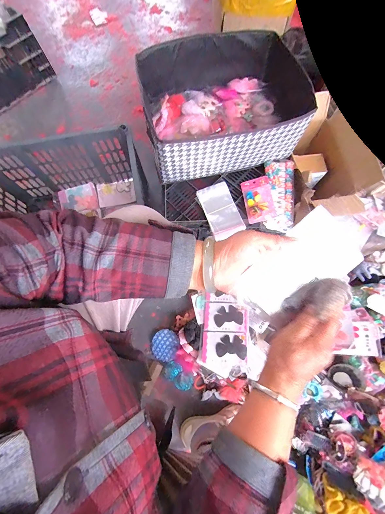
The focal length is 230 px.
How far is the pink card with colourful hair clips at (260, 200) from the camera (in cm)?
65.9
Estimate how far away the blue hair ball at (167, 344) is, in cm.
72.6
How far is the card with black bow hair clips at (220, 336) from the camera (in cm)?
67.0
